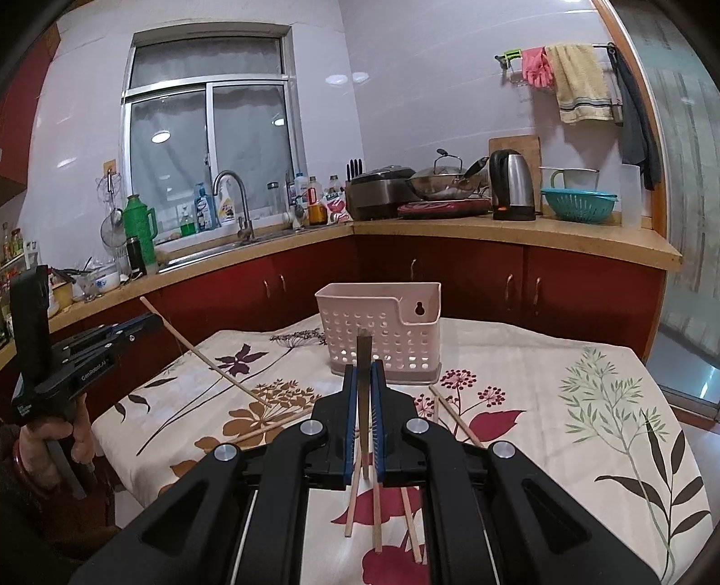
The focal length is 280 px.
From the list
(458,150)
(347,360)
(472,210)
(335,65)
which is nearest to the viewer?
(347,360)

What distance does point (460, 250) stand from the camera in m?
0.75

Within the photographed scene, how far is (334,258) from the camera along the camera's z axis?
1114 millimetres

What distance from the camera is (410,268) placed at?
3.105 ft

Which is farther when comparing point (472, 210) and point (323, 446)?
point (472, 210)

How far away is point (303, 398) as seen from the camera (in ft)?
1.34

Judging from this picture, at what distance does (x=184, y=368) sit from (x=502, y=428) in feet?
2.06

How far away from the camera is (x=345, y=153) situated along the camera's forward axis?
168.2 centimetres

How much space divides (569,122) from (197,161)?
6.136ft

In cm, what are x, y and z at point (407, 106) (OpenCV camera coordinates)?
(27.1, -108.7, 134.6)

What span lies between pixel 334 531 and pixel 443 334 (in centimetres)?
44.6

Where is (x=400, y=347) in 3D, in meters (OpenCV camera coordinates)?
(0.059, 0.079, 0.396)

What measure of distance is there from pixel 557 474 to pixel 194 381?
625mm

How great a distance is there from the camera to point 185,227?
1209mm

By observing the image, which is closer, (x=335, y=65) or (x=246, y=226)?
(x=246, y=226)

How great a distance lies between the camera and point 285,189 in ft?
4.86

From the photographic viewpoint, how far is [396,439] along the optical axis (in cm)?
6.8

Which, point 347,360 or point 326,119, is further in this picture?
point 326,119

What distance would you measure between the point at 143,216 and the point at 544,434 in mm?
1391

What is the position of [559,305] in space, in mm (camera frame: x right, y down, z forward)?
(489, 26, 557)

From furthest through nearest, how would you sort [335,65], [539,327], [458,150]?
[335,65], [458,150], [539,327]

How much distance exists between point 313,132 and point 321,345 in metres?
1.48

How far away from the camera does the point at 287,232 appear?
1.27m
